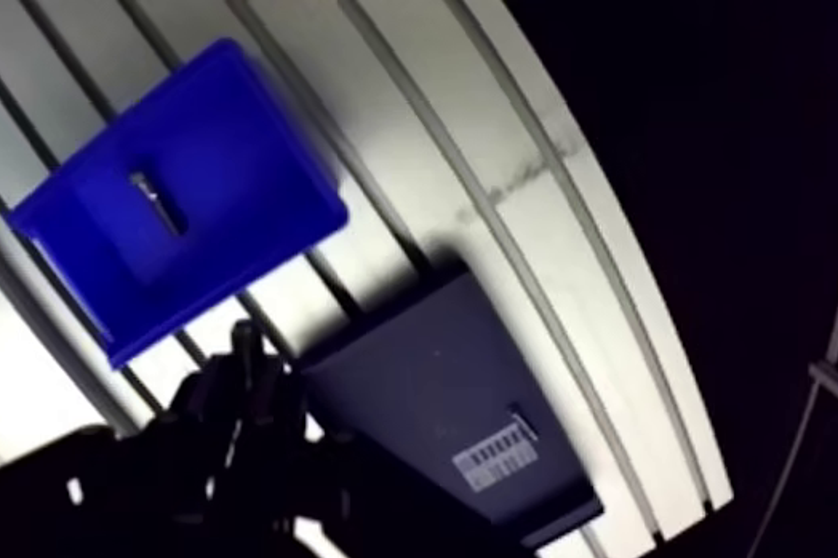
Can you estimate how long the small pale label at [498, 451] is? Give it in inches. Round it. 2 inches
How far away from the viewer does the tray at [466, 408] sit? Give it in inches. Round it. 15 inches
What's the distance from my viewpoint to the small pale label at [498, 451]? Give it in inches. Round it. 16 inches
